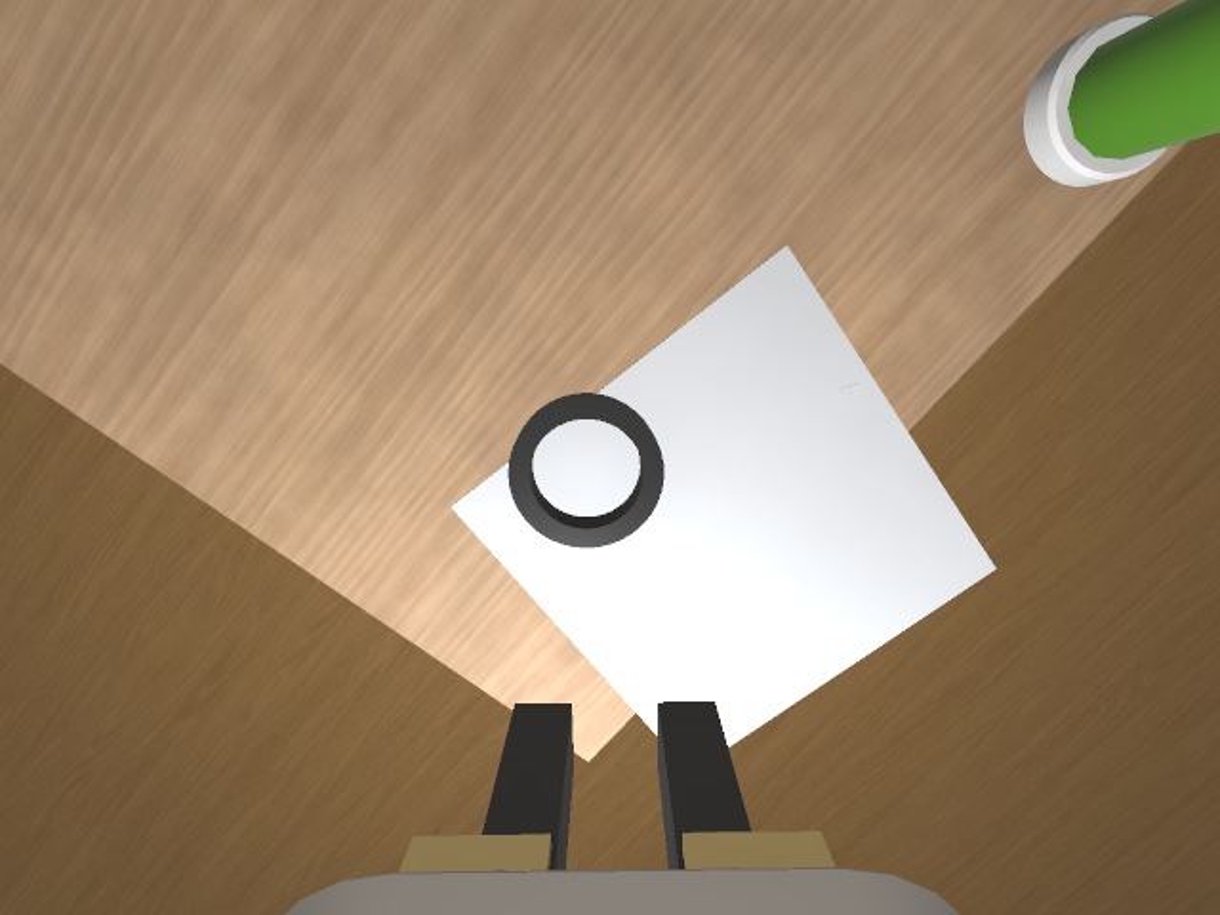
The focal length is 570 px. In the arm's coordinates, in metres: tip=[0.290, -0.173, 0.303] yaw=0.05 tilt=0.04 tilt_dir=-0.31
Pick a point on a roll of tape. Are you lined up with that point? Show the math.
Roll of tape: pixel (586, 525)
Spot straight below the gripper: (596, 459)
Offset right in the picture ≈ -0.009 m
Offset up in the picture ≈ -0.043 m
Picture right, in the arm's axes = (cos(yaw), sin(yaw)) = (cos(0.05), sin(0.05)) = (0.999, 0.050)
Picture up, in the arm's axes = (-sin(yaw), cos(yaw)) = (-0.050, 0.999)
Move = offset right × picture right + offset up × picture up = -0.009 × (0.999, 0.050) + (-0.043) × (-0.050, 0.999) = (-0.007, -0.043) m
New position = tip + move = (0.290, -0.173) + (-0.007, -0.043) = (0.283, -0.216) m
Length of the move = √((-0.007)² + (-0.043)²) = 0.044 m
Lined up (within 0.02 m)? 0.044 ≥ 0.02, so no
